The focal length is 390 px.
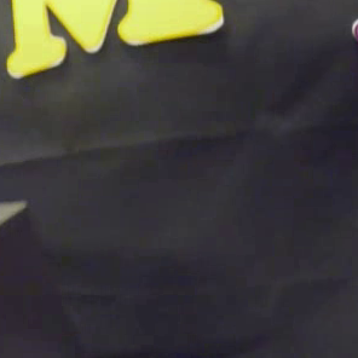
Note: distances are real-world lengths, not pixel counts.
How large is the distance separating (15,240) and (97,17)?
0.426 metres

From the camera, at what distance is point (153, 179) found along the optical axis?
2.180 ft

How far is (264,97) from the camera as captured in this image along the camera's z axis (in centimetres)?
56.4

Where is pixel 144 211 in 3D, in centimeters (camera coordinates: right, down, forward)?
(-6.2, 6.3, 69.6)

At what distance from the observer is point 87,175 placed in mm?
693

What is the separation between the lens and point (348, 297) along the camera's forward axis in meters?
0.660

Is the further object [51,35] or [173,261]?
[173,261]

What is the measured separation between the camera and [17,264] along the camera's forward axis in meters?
0.308

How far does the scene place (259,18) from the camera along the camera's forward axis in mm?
511

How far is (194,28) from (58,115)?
0.280 m

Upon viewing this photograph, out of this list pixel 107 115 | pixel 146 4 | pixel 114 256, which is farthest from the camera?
pixel 114 256

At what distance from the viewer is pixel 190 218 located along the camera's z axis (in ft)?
2.232

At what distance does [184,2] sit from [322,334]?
0.755 meters

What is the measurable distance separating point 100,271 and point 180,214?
246 mm

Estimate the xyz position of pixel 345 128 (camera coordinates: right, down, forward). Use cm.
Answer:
(24.6, -9.8, 55.8)

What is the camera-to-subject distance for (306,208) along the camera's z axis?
62.2cm

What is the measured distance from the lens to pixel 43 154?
69.8cm

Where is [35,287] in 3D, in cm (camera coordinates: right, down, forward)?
(-13.4, 10.2, 32.5)

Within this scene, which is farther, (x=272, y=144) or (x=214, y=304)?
(x=214, y=304)

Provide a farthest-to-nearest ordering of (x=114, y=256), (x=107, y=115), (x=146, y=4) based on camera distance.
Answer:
(x=114, y=256) → (x=107, y=115) → (x=146, y=4)

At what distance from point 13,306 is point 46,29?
0.511 m

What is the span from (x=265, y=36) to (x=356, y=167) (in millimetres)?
275
